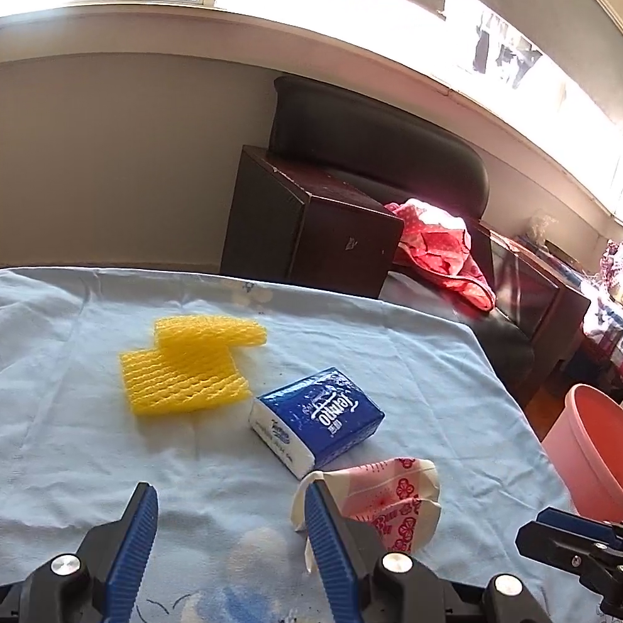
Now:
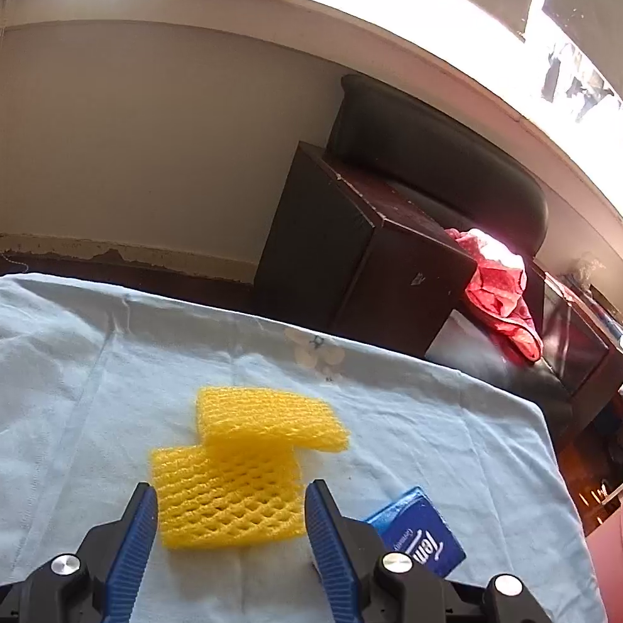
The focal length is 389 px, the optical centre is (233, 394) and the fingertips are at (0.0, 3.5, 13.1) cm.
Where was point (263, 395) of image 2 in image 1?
[202, 316]
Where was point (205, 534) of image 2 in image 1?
[160, 400]
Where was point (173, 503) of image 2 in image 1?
[137, 382]
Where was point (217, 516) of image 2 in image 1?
[169, 388]
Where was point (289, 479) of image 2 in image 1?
[224, 367]
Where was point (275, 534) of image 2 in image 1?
[214, 397]
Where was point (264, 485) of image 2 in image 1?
[204, 370]
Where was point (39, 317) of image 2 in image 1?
[32, 291]
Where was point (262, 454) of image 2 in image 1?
[202, 352]
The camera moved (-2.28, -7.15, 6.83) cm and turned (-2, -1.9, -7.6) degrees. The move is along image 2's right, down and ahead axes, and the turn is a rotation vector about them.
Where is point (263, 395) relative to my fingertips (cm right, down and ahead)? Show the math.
In image 1: (202, 316)
Lens distortion: small
Corrected for the turn = (202, 316) rotated by (2, 1.9, 7.6) degrees = (226, 299)
Shift in y = 299 - 395 = -96 px
Pixels from centre = 299 - 394 = -95 px
Depth = (focal length · move down - pixels from centre · move ahead) / shift = (389 · (-7.15) - (-95) · 6.83) / (-96) = (-2781.35 - (-648.85)) / (-96) = -2132.5 / (-96) = 22.2 cm
Right of the camera = (x - centre x) · depth / focal length = (263 - 233) · 22.2 / 389 = 1.7 cm
Down from the camera = (y - centre y) · depth / focal length = (395 - 394) · 22.2 / 389 = 0.1 cm
From the fingertips = (right, down, depth) - fingertips = (1.7, 0.1, 22.2) - (0.0, 3.5, 13.1) = (1.7, -3.4, 9.1) cm
Between the fingers? no
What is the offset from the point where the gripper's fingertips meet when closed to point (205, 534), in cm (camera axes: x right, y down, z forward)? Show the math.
In image 1: (160, 400)
Lens distortion: small
Corrected for the turn = (160, 400) rotated by (2, 1.9, 7.6) degrees = (174, 378)
Shift in y = 378 - 534 = -156 px
Pixels from centre = 378 - 394 = -16 px
Depth = (focal length · move down - pixels from centre · move ahead) / shift = (389 · (-7.15) - (-16) · 6.83) / (-156) = (-2781.35 - (-109.28)) / (-156) = -2672.07 / (-156) = 17.1 cm
Right of the camera ≈ -1.3 cm
Down from the camera ≈ 6.5 cm
From the fingertips = (right, down, depth) - fingertips = (-1.3, 6.5, 17.1) - (0.0, 3.5, 13.1) = (-1.3, 3.0, 4.0) cm
Between the fingers? no
